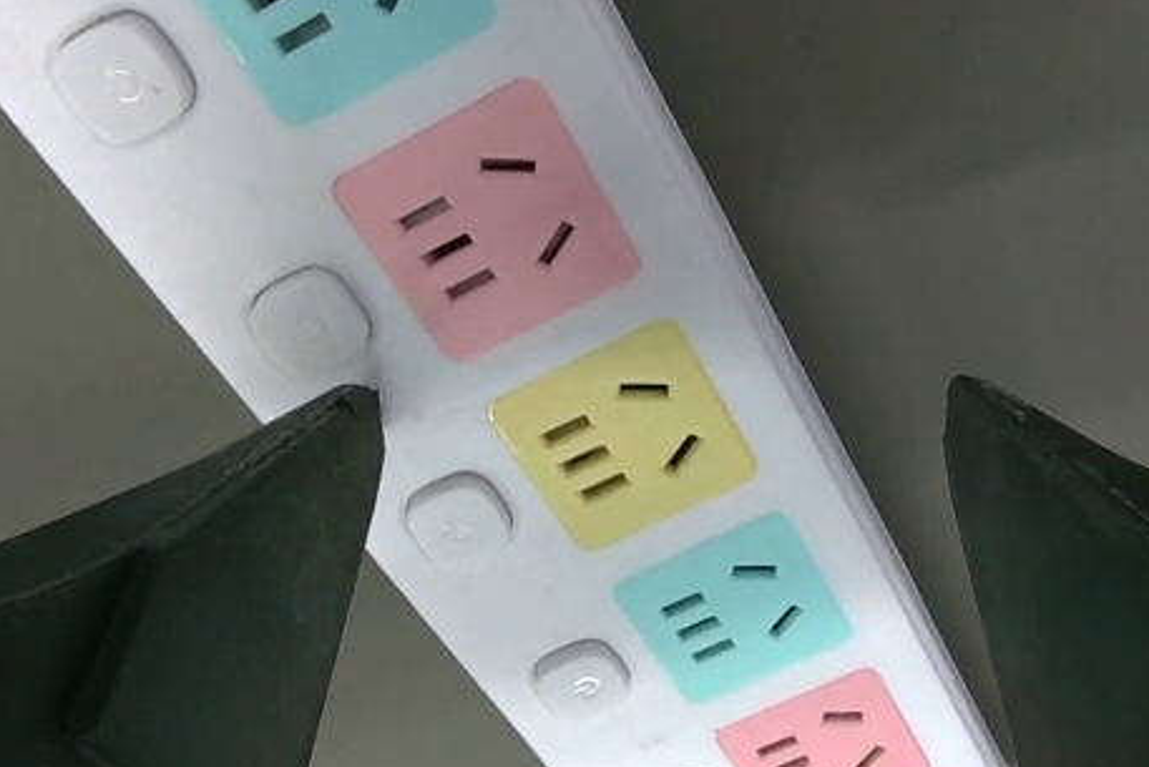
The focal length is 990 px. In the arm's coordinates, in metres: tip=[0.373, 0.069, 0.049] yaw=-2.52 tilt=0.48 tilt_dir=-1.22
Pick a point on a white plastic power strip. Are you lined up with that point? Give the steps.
White plastic power strip: pixel (692, 617)
Spot straight below the gripper: (653, 386)
Offset right in the picture ~ 0.007 m
Offset up in the picture ~ -0.047 m
Picture right, in the arm's axes = (cos(yaw), sin(yaw)) = (cos(-2.52), sin(-2.52)) = (-0.813, -0.582)
Picture up, in the arm's axes = (-sin(yaw), cos(yaw)) = (0.582, -0.813)
Move = offset right * picture right + offset up * picture up = 0.007 * (-0.813, -0.582) + (-0.047) * (0.582, -0.813) = (-0.033, 0.034) m
Target = tip + move = (0.373, 0.069) + (-0.033, 0.034) = (0.340, 0.103) m
Length of the move = sqrt((-0.033)**2 + 0.034**2) = 0.047 m
Lined up (within 0.02 m)? 0.047 >= 0.02, so no
